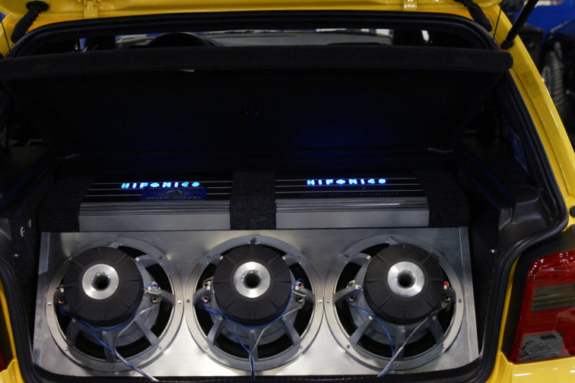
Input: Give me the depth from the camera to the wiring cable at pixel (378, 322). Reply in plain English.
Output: From where the picture was taken, the wiring cable at pixel (378, 322) is about 255.5 centimeters away.
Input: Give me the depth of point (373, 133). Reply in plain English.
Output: From where the picture was taken, point (373, 133) is about 277.1 centimeters away.
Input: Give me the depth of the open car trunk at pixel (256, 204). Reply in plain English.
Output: From where the picture was taken, the open car trunk at pixel (256, 204) is about 262.8 centimeters away.
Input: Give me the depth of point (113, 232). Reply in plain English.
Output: From where the picture was taken, point (113, 232) is about 270.4 centimeters away.
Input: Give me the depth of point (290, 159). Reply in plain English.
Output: From where the picture was taken, point (290, 159) is about 287.6 centimeters away.
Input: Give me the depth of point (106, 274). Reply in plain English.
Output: From where the picture was taken, point (106, 274) is about 251.8 centimeters away.
